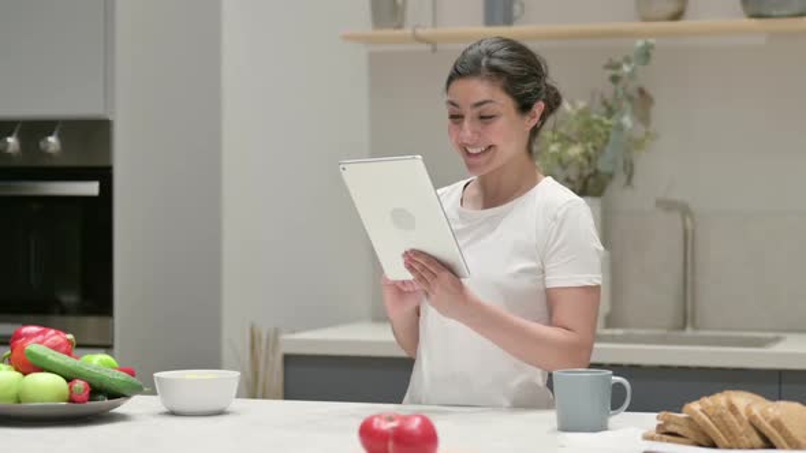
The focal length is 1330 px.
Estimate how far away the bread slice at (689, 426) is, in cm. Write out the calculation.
Endpoints: (657, 424), (714, 443)
Physical size ≈ 8.8 cm
Size in pixels = √((714 − 657)² + (443 − 424)²) = 60 px
Depth = focal length × physical size / size in pixels = 1330 × 8.8 / 60 = 195.1 cm
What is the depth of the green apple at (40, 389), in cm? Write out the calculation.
Endpoints: (19, 390), (68, 389)
Physical size ≈ 8.3 cm
Size in pixels = √((68 − 19)² + (390 − 389)²) = 49 px
Depth = focal length × physical size / size in pixels = 1330 × 8.3 / 49 = 225.3 cm
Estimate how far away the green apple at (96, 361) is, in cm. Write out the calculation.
Endpoints: (79, 357), (118, 366)
Physical size ≈ 7.0 cm
Size in pixels = √((118 − 79)² + (366 − 357)²) = 40 px
Depth = focal length × physical size / size in pixels = 1330 × 7.0 / 40 = 232.8 cm
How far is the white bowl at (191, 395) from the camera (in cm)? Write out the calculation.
Endpoints: (153, 382), (239, 382)
Physical size ≈ 15.1 cm
Size in pixels = 239 − 153 = 86 px
Depth = focal length × physical size / size in pixels = 1330 × 15.1 / 86 = 233.5 cm
